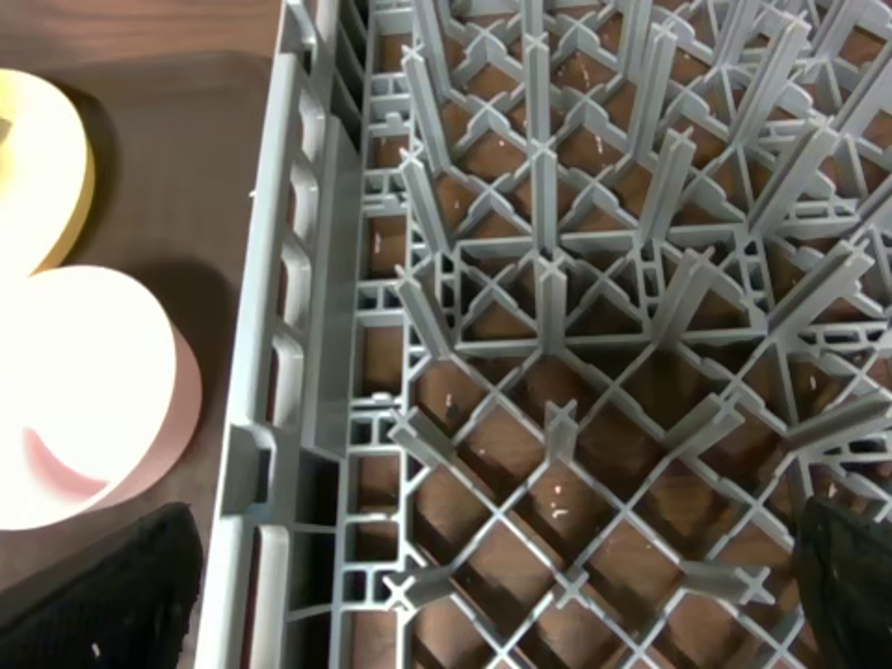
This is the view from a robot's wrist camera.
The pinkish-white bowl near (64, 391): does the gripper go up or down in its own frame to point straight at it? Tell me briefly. Move the gripper down.
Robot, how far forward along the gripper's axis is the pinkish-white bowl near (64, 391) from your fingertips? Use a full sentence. Along the tool axis, the pinkish-white bowl sits beyond the tool tip by 0.193 metres.
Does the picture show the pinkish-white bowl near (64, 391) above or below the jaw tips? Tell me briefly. The pinkish-white bowl near (64, 391) appears above the jaw tips in the picture.
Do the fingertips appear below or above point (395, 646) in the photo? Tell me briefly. In the photo, the fingertips are above point (395, 646).
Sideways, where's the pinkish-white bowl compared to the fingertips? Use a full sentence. Compared with the fingertips, the pinkish-white bowl sits off to the side by 0.217 metres to the left.
